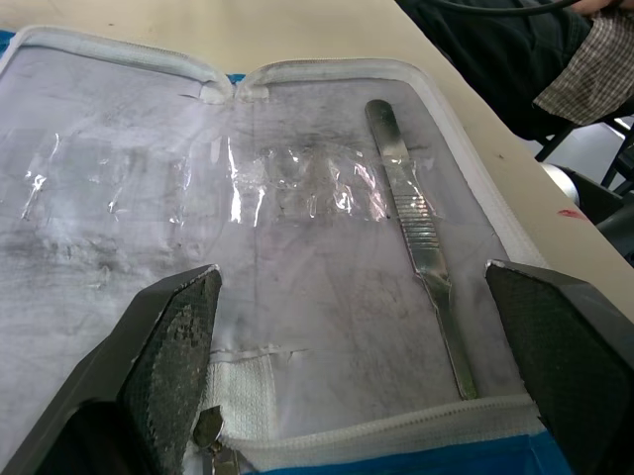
Distance between the point at x=32, y=369 and the point at x=631, y=268 please
Give it in metres.
Answer: 0.165 m
I'd like the distance from the camera to the point at x=560, y=434. Give it in metres.
Answer: 0.069 m
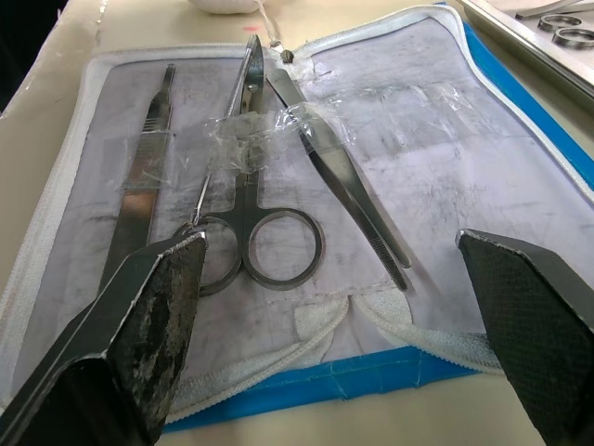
Distance between the point at x=432, y=427 and the point at x=431, y=410 please
Give it in metres.
Answer: 0.004 m
I'd like the distance from the camera to the point at x=432, y=427. Give it in metres.
Answer: 0.075 m
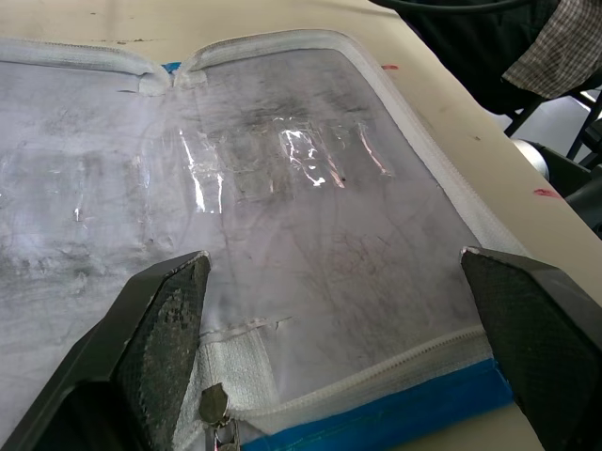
Distance between the point at x=232, y=263 and the point at x=109, y=229 please
Give it in metres.
Answer: 0.035 m
I'd like the distance from the camera to the point at x=89, y=209. Give it in metres.
Answer: 0.103 m
